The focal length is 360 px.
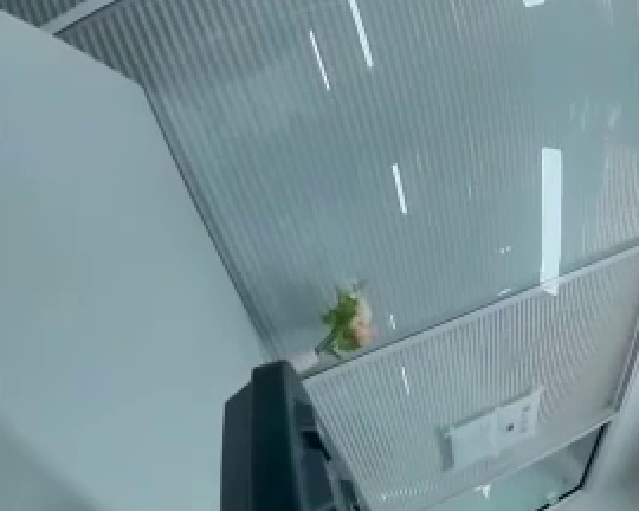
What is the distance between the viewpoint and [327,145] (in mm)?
892

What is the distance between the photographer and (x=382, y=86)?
875 millimetres

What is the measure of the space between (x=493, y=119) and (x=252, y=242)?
0.731m

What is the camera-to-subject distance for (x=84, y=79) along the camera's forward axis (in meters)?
0.426

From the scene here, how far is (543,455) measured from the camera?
5.001ft

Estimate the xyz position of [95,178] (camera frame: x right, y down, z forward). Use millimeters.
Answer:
(-235, -92, 364)

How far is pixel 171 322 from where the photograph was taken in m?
0.407

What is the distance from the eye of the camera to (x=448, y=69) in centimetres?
88.8

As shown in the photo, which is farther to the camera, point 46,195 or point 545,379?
point 545,379

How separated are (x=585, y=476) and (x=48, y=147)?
3.095 m

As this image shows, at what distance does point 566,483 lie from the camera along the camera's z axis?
1823mm

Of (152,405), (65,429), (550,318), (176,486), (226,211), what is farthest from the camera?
(550,318)

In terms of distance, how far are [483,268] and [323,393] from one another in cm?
66.7

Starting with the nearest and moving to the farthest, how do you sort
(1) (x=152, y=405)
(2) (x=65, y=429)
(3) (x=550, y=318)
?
1. (2) (x=65, y=429)
2. (1) (x=152, y=405)
3. (3) (x=550, y=318)

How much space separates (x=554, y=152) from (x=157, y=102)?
3.573ft

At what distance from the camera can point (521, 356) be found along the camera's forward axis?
1.237 meters

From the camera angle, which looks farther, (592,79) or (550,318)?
(550,318)

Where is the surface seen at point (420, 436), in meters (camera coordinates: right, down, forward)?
(0.408, 0.718, 1.269)

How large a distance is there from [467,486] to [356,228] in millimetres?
1489

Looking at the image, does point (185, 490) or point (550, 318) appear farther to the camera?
point (550, 318)

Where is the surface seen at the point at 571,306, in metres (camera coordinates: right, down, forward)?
(0.988, 0.150, 1.212)

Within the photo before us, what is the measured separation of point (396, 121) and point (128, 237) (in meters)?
0.721

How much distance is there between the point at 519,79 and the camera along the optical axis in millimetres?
922
